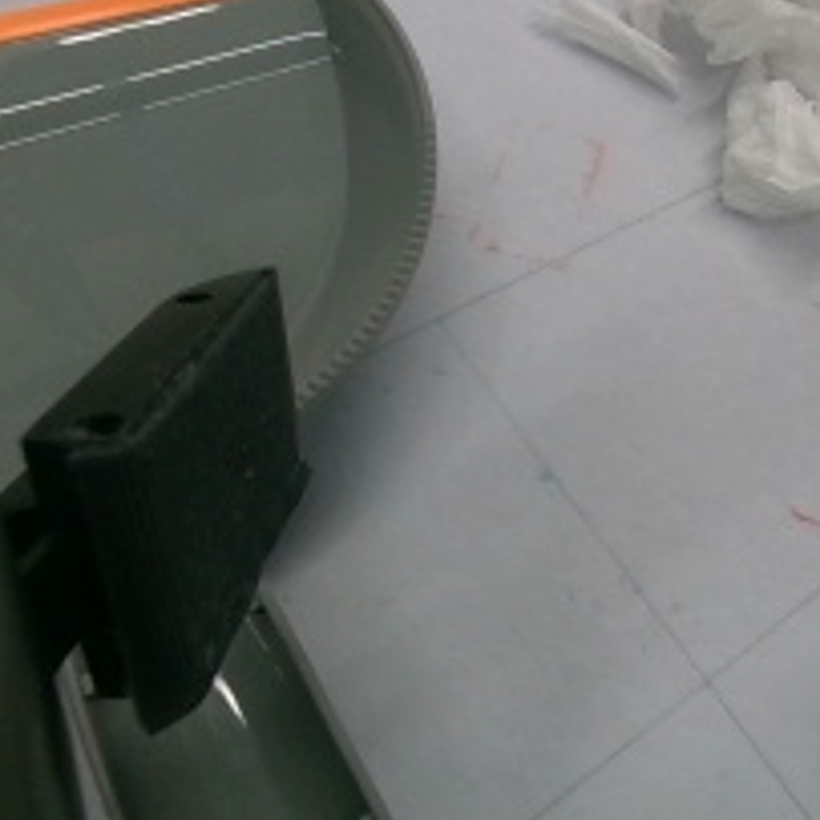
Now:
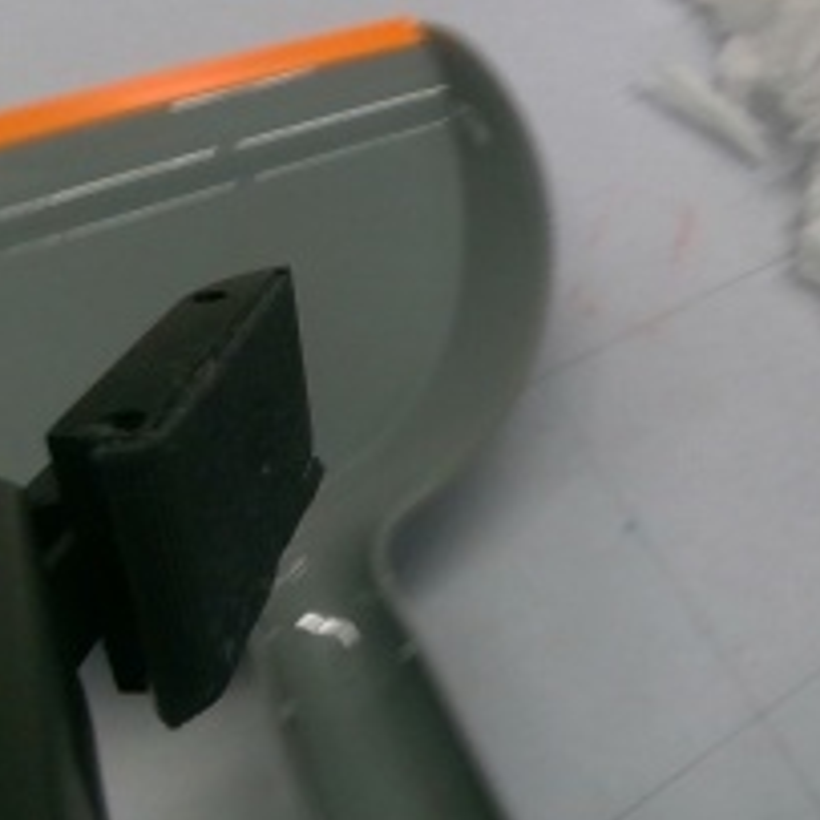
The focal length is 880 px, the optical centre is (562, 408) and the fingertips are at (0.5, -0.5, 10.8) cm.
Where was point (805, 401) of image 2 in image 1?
[740, 334]
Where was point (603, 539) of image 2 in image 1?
[515, 492]
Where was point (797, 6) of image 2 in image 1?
out of view
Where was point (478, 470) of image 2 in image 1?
[362, 422]
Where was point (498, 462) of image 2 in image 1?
[387, 412]
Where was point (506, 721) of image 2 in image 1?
[402, 704]
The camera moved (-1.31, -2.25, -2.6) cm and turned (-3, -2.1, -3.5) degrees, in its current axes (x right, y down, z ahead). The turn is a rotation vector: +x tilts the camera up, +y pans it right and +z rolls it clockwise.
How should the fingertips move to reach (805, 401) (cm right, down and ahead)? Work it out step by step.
Match in image 1: (740, 334)
Lens distortion: small
Without the rotation = (740, 334) rotated by (3, 2.1, 3.5) degrees = (781, 299)
Disparity in y = 299 - 401 = -102 px
Pixels from centre = 299 - 408 = -109 px
Depth = (focal length * move down - pixels from centre * move ahead) / disparity = (880 * (-2.25) - (-109) * (-2.6)) / (-102) = (-1980 - 283.4) / (-102) = -2263.4 / (-102) = 22.2 cm
Right of the camera = (x - centre x) * depth / focal length = (805 - 562) * 22.2 / 880 = 6.1 cm
Down from the camera = (y - centre y) * depth / focal length = (401 - 408) * 22.2 / 880 = -0.2 cm
From the fingertips = (right, down, depth) - fingertips = (6.1, -0.2, 22.2) - (0.5, -0.5, 10.8) = (5.6, 0.3, 11.4) cm
Between the fingers? no
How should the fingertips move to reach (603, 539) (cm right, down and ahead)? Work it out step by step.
Match in image 1: (515, 492)
Lens distortion: small
Without the rotation = (515, 492) rotated by (3, 2.1, 3.5) degrees = (544, 444)
Disparity in y = 444 - 539 = -95 px
Pixels from centre = 444 - 408 = 36 px
Depth = (focal length * move down - pixels from centre * move ahead) / disparity = (880 * (-2.25) - 36 * (-2.6)) / (-95) = (-1980 - (-93.6)) / (-95) = -1886.4 / (-95) = 19.9 cm
Right of the camera = (x - centre x) * depth / focal length = (603 - 562) * 19.9 / 880 = 0.9 cm
Down from the camera = (y - centre y) * depth / focal length = (539 - 408) * 19.9 / 880 = 3.0 cm
From the fingertips = (right, down, depth) - fingertips = (0.9, 3.0, 19.9) - (0.5, -0.5, 10.8) = (0.4, 3.5, 9.1) cm
Between the fingers? no
